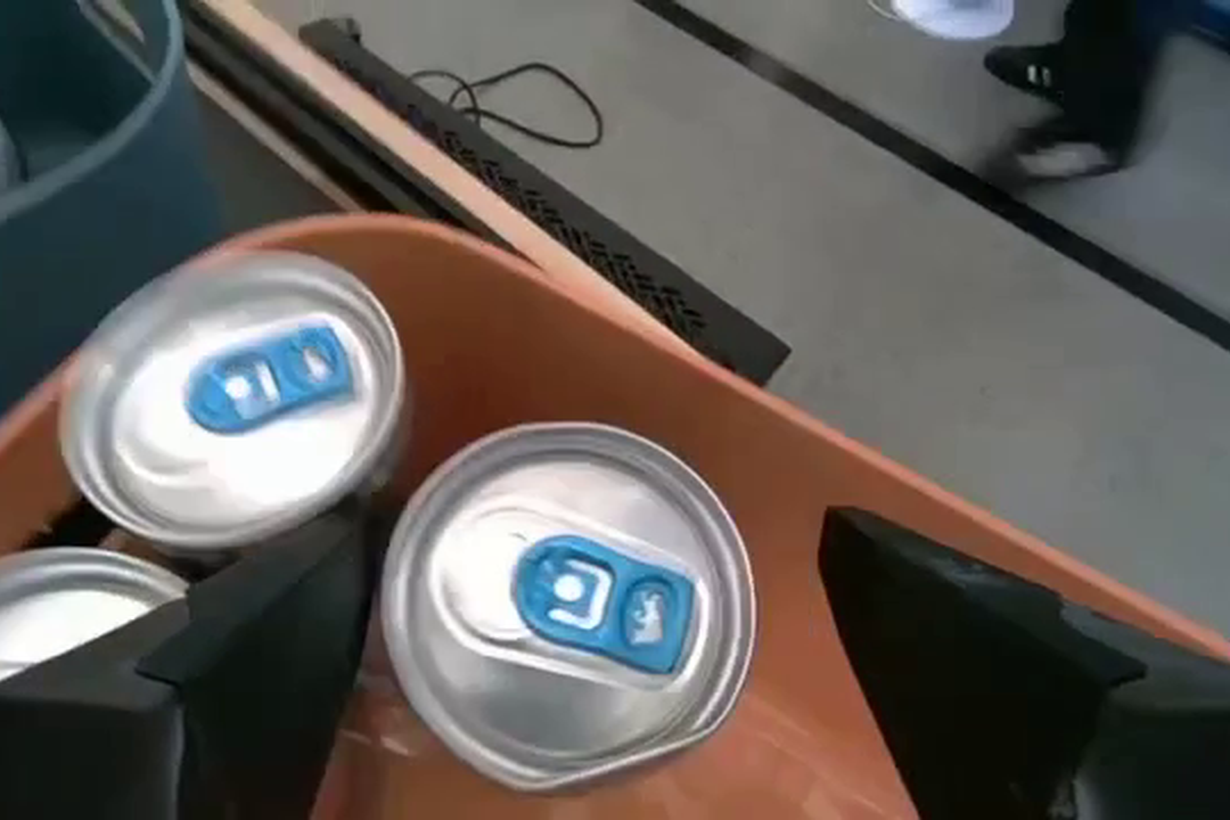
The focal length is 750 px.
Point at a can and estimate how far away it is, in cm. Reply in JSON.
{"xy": [570, 591], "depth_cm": 9.7}
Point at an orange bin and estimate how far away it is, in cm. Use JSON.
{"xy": [525, 354], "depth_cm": 16.3}
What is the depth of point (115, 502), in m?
0.104
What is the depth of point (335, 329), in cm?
11.8
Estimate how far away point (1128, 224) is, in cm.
147.2
